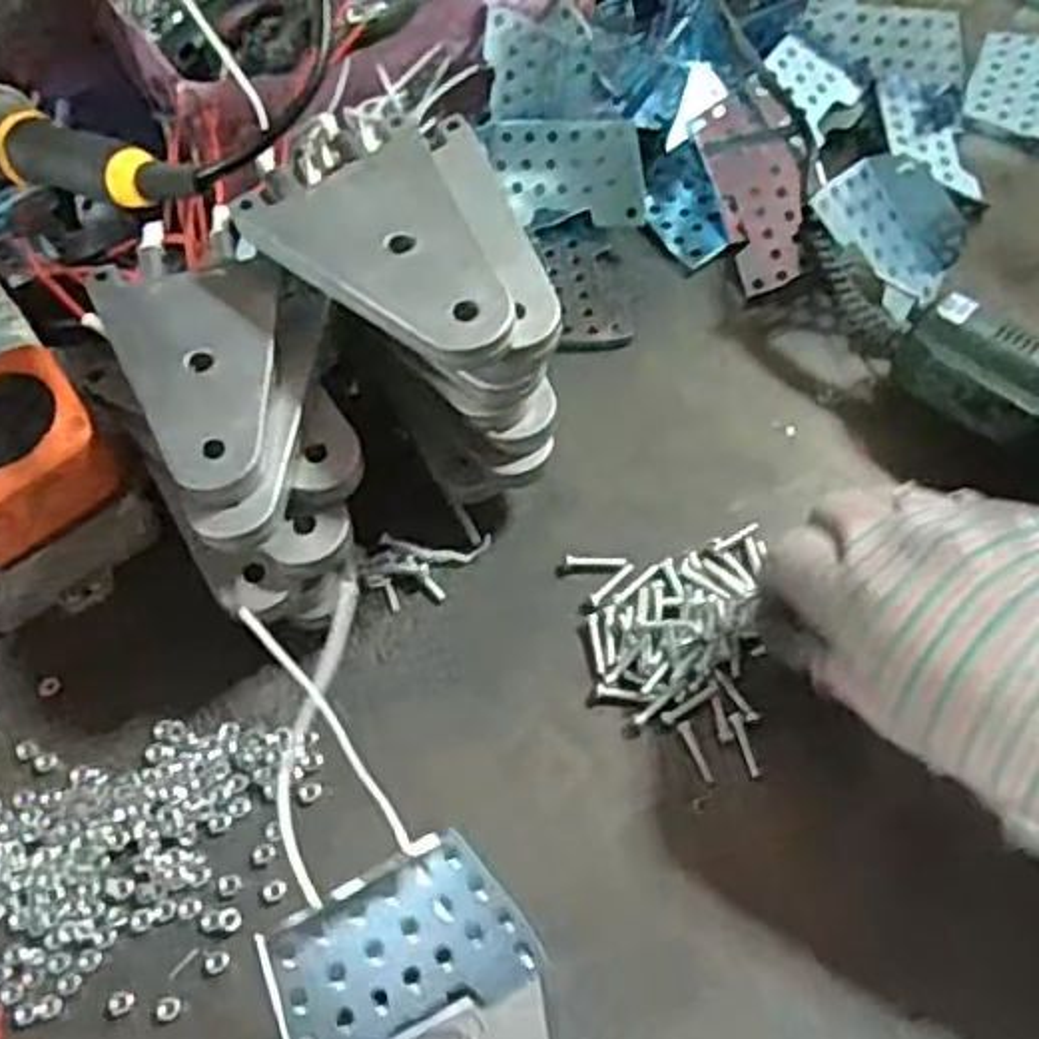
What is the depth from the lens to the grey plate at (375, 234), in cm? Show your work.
Edge pixels: (349, 163), (459, 365)
Physical size parallel to the image plane ≈ 7.3 cm
Size in pixels = √((459 - 349)² + (365 - 163)²) = 230 px
Focal length ≈ 1110 px
Depth = focal length × physical size / size in pixels = 1110 × 7.3 / 230 = 35.2 cm
